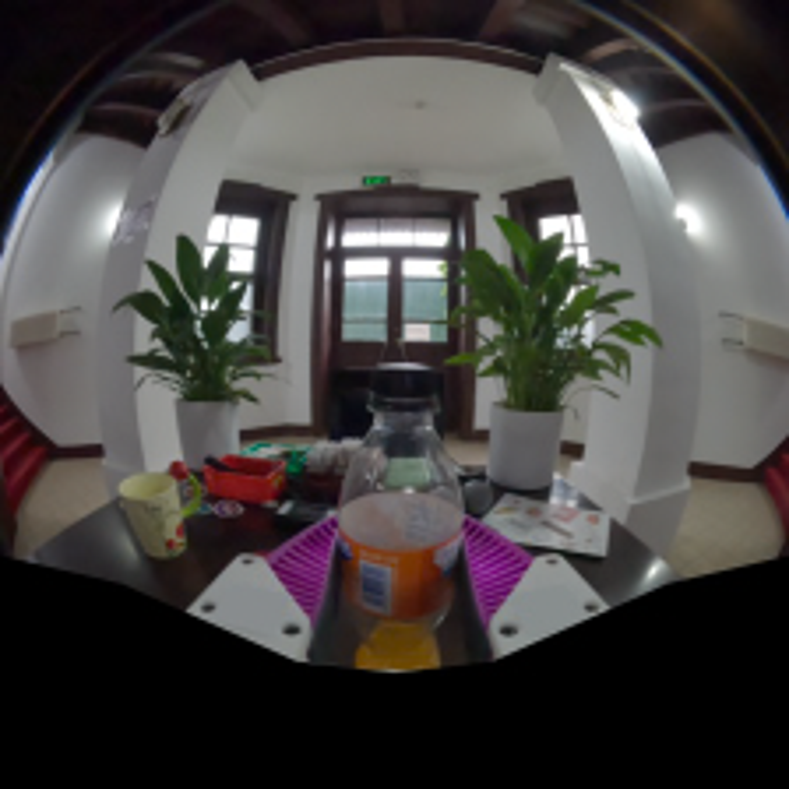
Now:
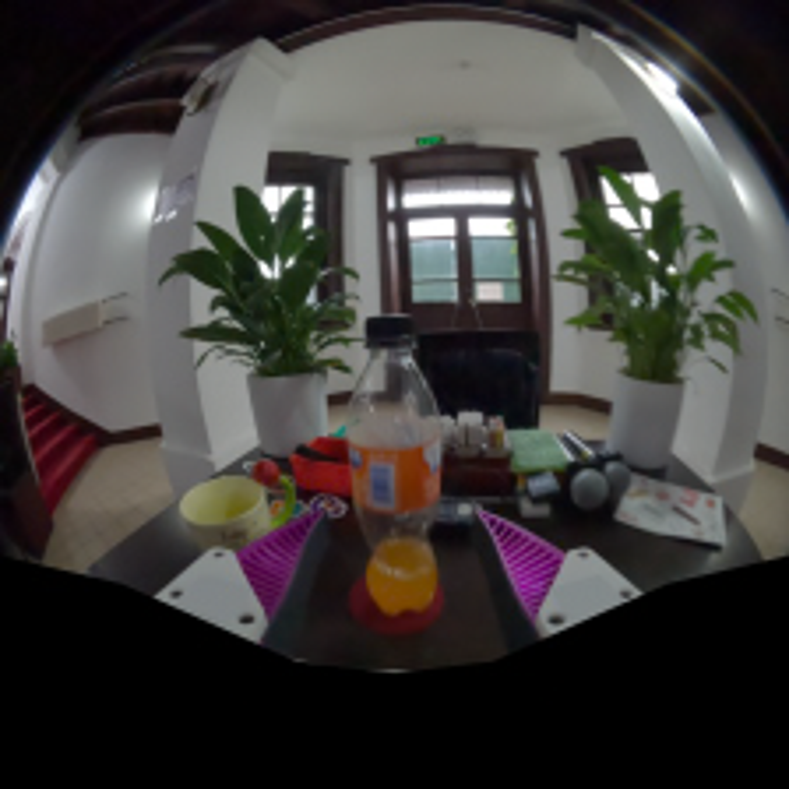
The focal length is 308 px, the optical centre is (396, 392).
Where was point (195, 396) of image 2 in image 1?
[133, 417]
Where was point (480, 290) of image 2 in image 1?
[409, 330]
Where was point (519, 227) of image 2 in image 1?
[451, 269]
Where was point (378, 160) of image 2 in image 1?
[323, 197]
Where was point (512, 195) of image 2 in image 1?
[448, 237]
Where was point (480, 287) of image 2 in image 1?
[409, 327]
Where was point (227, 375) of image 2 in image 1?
[159, 398]
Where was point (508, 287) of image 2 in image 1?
[436, 328]
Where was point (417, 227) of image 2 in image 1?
[353, 266]
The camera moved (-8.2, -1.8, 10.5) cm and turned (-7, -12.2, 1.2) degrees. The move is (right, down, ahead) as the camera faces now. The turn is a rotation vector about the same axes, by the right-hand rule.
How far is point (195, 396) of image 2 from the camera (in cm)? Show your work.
Match in image 1: (133, 417)
Lens distortion: too large to triangulate
Depth ≈ 108.4 cm
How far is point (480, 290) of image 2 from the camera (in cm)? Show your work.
Match in image 1: (409, 330)
Lens distortion: small
Without the rotation = (409, 330) rotated by (7, 12.2, -1.2) degrees = (476, 286)
Shift in x = 476 - 480 = -4 px, too small to triangulate
Depth ≈ 329.4 cm
